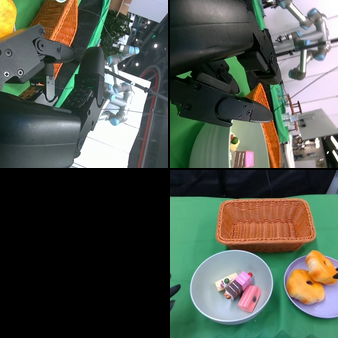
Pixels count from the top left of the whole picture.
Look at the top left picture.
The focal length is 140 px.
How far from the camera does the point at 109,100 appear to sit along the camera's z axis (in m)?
1.628

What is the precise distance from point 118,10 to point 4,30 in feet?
8.729

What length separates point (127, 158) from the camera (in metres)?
2.057

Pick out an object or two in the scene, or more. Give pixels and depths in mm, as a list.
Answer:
- basket (55, 23): 360 mm

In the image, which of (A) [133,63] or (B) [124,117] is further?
(A) [133,63]

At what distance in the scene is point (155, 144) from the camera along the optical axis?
4.159 m

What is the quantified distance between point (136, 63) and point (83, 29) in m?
5.944

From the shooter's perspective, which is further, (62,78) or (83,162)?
(83,162)

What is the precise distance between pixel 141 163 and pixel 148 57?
4.301 meters

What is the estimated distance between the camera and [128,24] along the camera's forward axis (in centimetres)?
520.3

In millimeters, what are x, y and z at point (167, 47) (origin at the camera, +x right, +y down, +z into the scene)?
(3084, -1337, 5085)

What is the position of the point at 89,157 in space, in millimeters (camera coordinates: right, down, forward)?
(84, 1056, 1990)

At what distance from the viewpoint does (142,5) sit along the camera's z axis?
2.486 meters

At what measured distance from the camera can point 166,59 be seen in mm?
4942

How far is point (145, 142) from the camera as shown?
4365 mm

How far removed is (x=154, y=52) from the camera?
19.403 ft

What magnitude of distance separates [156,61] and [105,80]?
13.912ft

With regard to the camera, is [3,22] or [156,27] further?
[156,27]
